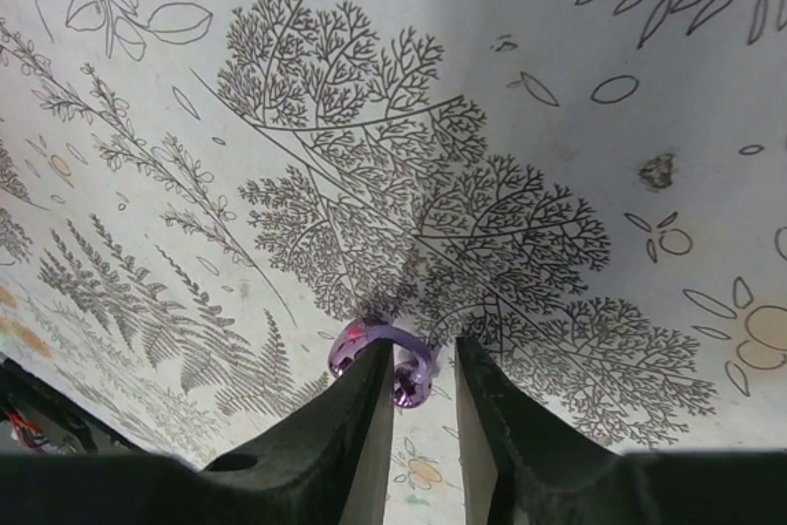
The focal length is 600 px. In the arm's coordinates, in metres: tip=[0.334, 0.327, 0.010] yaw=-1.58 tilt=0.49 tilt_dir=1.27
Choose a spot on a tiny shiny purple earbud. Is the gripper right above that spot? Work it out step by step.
Tiny shiny purple earbud: at (415, 364)
Where the gripper would land: (434, 332)
Offset right in the image ≈ -0.004 m
Offset up in the image ≈ -0.011 m
Image right, in the arm's axes = (cos(yaw), sin(yaw)) = (cos(-1.58), sin(-1.58)) = (-0.009, -1.000)
Image up, in the arm's axes = (-sin(yaw), cos(yaw)) = (1.000, -0.009)
Move = offset right × image right + offset up × image up = -0.004 × (-0.009, -1.000) + (-0.011) × (1.000, -0.009) = (-0.011, 0.004) m
New position = tip + move = (0.334, 0.327) + (-0.011, 0.004) = (0.323, 0.331) m
Distance to move = √((-0.011)² + 0.004²) = 0.012 m
Lined up (within 0.02 m)? 0.012 < 0.02, so yes
